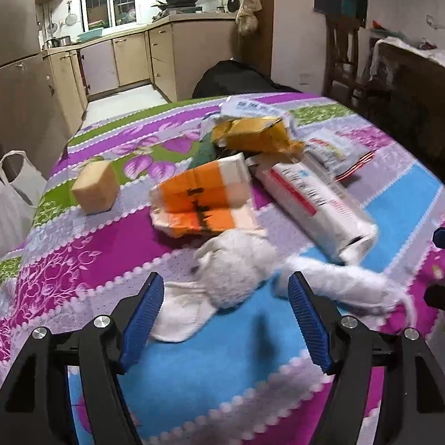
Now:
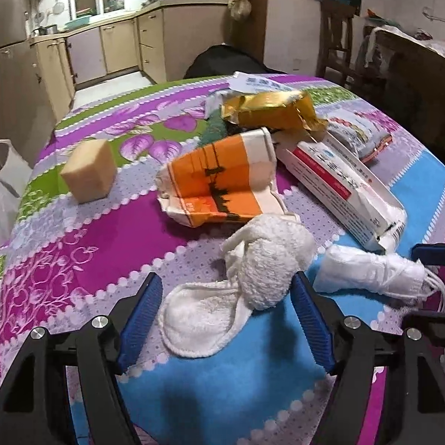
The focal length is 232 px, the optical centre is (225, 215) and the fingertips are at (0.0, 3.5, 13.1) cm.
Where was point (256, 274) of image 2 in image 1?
[214, 278]
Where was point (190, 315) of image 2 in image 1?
[167, 308]
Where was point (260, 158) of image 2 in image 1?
[233, 181]
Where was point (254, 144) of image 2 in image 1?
[228, 169]
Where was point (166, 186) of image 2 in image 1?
[157, 203]
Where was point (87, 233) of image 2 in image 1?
[92, 239]
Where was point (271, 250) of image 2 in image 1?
[227, 259]
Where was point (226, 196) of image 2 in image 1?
[207, 212]
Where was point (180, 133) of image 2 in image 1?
[176, 155]
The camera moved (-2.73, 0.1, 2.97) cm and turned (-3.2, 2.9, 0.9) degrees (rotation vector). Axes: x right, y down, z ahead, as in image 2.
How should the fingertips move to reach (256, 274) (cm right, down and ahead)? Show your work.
In image 1: (214, 278)
Lens distortion: small
Without the rotation = (214, 278) rotated by (3.2, -2.9, -0.9) degrees = (203, 265)
Shift in x = 203 - 256 = -53 px
Pixels from centre = 203 - 225 = -22 px
Depth = (focal length * move right - pixels from centre * move ahead) / shift = (232 * (-2.73) - (-22) * 2.97) / (-53) = (-633.36 - (-65.34)) / (-53) = -568.02 / (-53) = 10.7 cm
Right of the camera = (x - centre x) * depth / focal length = (256 - 225) * 10.7 / 232 = 1.4 cm
Down from the camera = (y - centre y) * depth / focal length = (274 - 215) * 10.7 / 232 = 2.7 cm
Offset = (right, down, depth) - fingertips = (1.4, 2.7, 10.7) - (0.0, 3.5, 13.1) = (1.4, -0.8, -2.4) cm
Between the fingers? maybe
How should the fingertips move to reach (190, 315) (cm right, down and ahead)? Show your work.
In image 1: (167, 308)
Lens distortion: too large to triangulate
Depth: about 11.6 cm
Right of the camera: about -1.9 cm
Down from the camera: about 5.4 cm
Offset = (right, down, depth) - fingertips = (-1.9, 5.4, 11.6) - (0.0, 3.5, 13.1) = (-1.9, 1.9, -1.5) cm
Between the fingers? maybe
